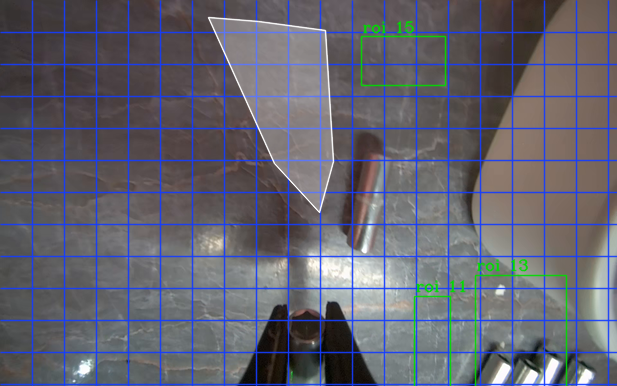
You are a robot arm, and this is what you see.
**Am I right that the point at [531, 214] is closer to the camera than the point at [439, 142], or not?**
Yep

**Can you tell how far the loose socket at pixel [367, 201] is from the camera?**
109 mm

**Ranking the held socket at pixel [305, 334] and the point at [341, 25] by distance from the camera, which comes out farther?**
The point at [341, 25]

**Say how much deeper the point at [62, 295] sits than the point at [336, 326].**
42 mm

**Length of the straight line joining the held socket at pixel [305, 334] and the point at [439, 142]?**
112 mm

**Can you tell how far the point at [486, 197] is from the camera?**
113 mm

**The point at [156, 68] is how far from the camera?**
101 mm

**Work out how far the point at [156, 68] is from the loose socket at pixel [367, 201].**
116 mm

